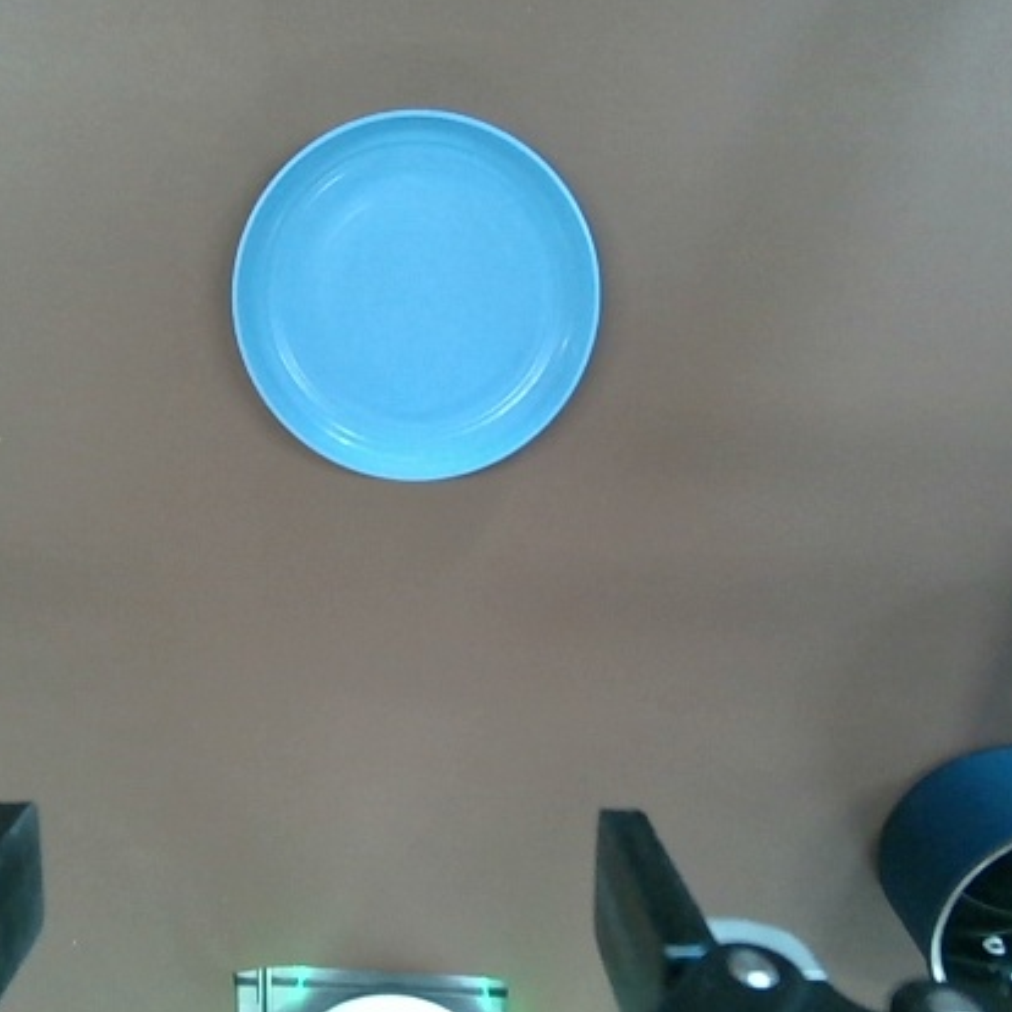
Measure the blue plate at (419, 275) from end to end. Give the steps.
Real size ≈ 20.1 cm
Edges: (415, 111), (415, 480)
Size in pixels = 480 − 111 = 369 px
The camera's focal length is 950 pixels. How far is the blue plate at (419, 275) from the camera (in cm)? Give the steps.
Distance from the camera = focal length × real size ÷ size in pixels = 950 × 20.1 ÷ 369 = 51.7 cm
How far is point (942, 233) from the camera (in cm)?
51.6
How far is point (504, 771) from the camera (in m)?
0.62
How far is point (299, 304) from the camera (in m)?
0.53
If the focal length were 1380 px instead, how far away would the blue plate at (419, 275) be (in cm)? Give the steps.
Distance from the camera = focal length × real size ÷ size in pixels = 1380 × 20.1 ÷ 369 = 75.2 cm
